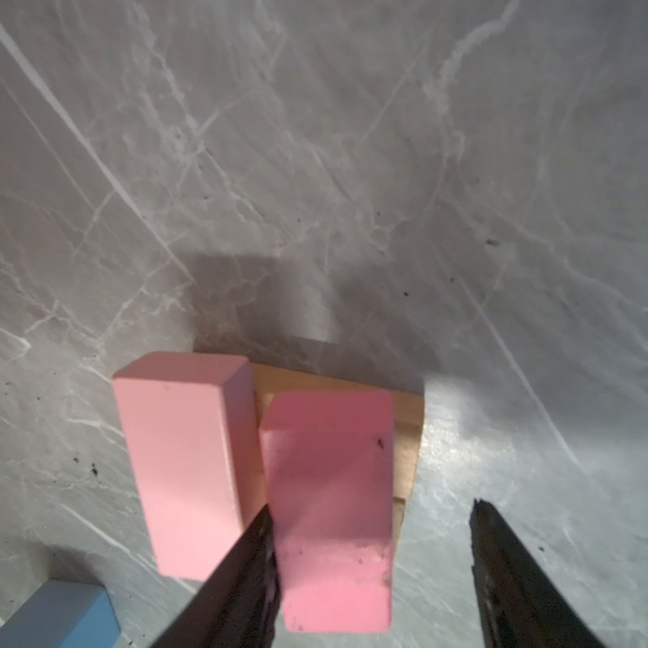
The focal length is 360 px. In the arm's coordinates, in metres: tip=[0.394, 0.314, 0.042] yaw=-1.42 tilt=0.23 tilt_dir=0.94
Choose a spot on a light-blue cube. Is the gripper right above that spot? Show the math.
Light-blue cube: at (67, 617)
Where the gripper would land: (374, 522)
Offset right in the image ≈ -0.129 m
Offset up in the image ≈ -0.077 m
Image right, in the arm's axes = (cos(yaw), sin(yaw)) = (cos(-1.42), sin(-1.42)) = (0.150, -0.989)
Image up, in the arm's axes = (-sin(yaw), cos(yaw)) = (0.989, 0.150)
Move = offset right × image right + offset up × image up = -0.129 × (0.150, -0.989) + (-0.077) × (0.989, 0.150) = (-0.096, 0.116) m
Goal = tip + move = (0.394, 0.314) + (-0.096, 0.116) = (0.298, 0.430) m
Length of the move = √((-0.096)² + 0.116²) = 0.151 m
Lined up (within 0.02 m)? 0.151 ≥ 0.02, so no
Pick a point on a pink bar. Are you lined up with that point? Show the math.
Pink bar: at (326, 433)
Where the gripper would land: (374, 522)
Offset right in the image ≈ -0.008 m
Offset up in the image ≈ 0.031 m
Image right, in the arm's axes = (cos(yaw), sin(yaw)) = (cos(-1.42), sin(-1.42)) = (0.150, -0.989)
Image up, in the arm's axes = (-sin(yaw), cos(yaw)) = (0.989, 0.150)
Move = offset right × image right + offset up × image up = -0.008 × (0.150, -0.989) + 0.031 × (0.989, 0.150) = (0.029, 0.013) m
Goal = tip + move = (0.394, 0.314) + (0.029, 0.013) = (0.423, 0.327) m
Length of the move = √(0.029² + 0.013²) = 0.032 m
Lined up (within 0.02 m)? 0.032 ≥ 0.02, so no
